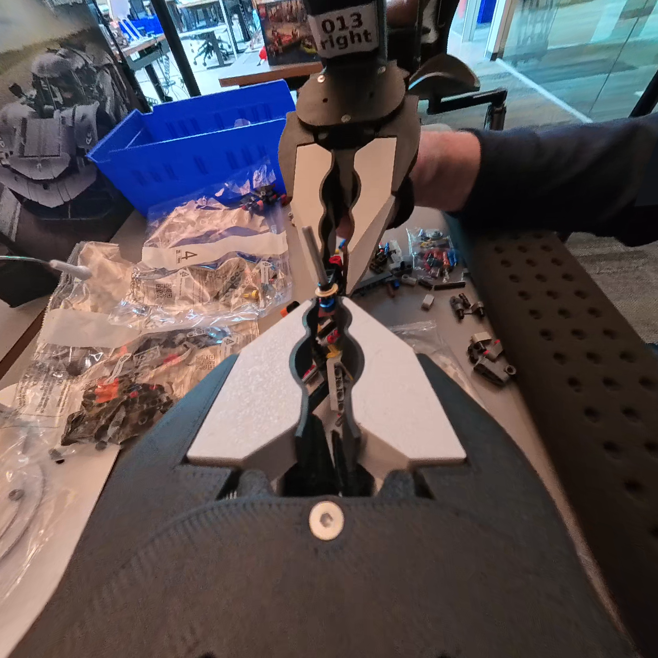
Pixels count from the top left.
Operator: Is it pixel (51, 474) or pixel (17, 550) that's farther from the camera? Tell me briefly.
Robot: That would be pixel (51, 474).
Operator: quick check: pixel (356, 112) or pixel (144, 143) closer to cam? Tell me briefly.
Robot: The nearer one is pixel (356, 112).
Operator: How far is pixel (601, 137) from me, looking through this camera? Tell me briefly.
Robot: It's roughly 24.0 cm from the lens.
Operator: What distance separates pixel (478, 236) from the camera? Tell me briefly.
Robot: Estimated at 30.1 cm.
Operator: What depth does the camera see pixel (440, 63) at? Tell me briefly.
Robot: It's about 43.0 cm away.
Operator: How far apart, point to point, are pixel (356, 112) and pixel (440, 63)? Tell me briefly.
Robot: Around 40.8 cm, point to point.
